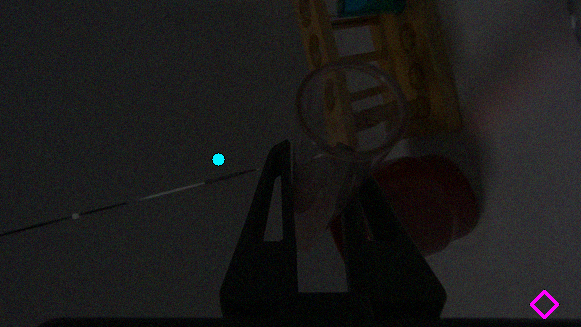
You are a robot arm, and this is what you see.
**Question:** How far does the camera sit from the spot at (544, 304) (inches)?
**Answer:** 7.2 inches.

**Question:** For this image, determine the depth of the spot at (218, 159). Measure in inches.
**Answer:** 15.4 inches.

